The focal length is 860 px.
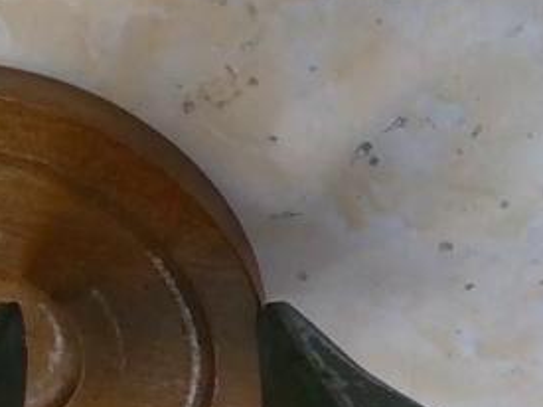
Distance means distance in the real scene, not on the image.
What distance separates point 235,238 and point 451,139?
1.55 inches

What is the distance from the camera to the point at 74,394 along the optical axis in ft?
0.523

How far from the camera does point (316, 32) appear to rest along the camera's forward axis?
13.6 centimetres

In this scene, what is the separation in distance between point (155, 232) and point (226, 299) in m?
0.018

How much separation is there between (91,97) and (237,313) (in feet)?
0.150

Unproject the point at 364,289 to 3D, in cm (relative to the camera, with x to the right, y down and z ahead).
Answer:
(1.6, 1.6, 16.1)

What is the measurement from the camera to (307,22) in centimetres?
13.5

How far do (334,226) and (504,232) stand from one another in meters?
0.030

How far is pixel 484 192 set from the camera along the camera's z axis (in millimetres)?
152

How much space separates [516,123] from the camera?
146mm

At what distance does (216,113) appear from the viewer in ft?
0.467

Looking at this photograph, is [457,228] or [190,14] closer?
[190,14]

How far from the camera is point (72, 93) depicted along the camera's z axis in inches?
5.39

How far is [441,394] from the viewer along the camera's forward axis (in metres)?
0.175

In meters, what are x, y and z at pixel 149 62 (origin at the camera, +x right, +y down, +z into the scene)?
(-0.020, -0.023, 0.137)

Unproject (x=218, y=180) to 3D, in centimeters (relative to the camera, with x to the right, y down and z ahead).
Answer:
(-1.0, -0.4, 14.9)

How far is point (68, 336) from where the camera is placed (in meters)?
0.153

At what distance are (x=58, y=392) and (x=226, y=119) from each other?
2.45 inches
